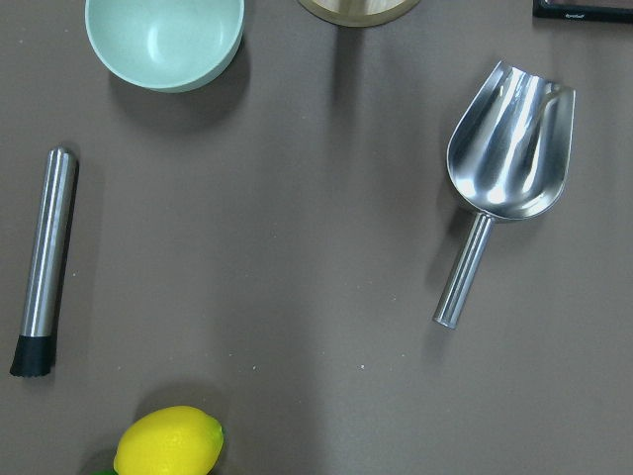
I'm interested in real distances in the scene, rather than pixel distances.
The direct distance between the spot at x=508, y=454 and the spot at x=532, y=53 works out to 0.358 m.
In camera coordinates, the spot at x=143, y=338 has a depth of 0.421 m.
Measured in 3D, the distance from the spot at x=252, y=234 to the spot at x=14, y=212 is 0.231 m.
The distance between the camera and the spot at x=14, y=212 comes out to 0.435 m.
